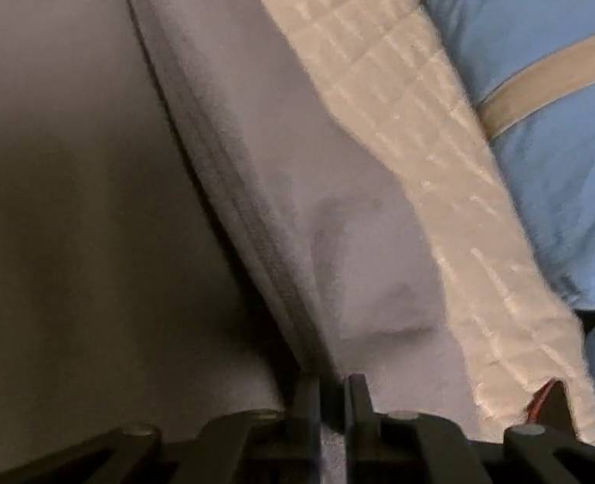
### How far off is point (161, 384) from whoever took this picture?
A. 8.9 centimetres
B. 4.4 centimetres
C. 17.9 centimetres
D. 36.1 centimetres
C. 17.9 centimetres

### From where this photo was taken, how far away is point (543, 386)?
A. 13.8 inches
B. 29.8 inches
A. 13.8 inches

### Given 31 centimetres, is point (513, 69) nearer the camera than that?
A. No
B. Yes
A. No

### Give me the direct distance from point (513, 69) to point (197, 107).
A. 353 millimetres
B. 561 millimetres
A. 353 millimetres

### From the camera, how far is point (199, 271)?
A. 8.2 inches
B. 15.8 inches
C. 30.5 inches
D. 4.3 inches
A. 8.2 inches

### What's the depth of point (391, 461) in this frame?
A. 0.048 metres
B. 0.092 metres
B. 0.092 metres

